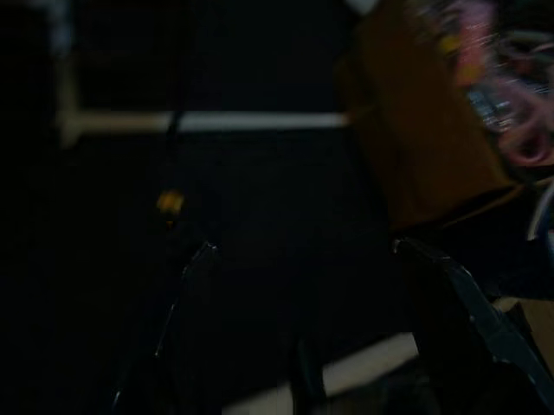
### i need the depth for the point at x=321, y=248
Measure in centimetres.
84.6 cm

### Does the camera see the point at x=307, y=208 at a greater distance than the point at x=467, y=65? Yes or no?
yes

### Report the depth value at the point at x=456, y=79. Measure in centimetres.
68.6 cm

### Next, the distance between the point at x=354, y=239 and the point at x=178, y=122. Measure in centimetres.
50.7 cm

### Depth reading at the point at x=178, y=122 (centimetres)?
79.7 cm

### In this picture, how far from the camera is the point at x=354, y=239 (centimetres)?
89.3 cm

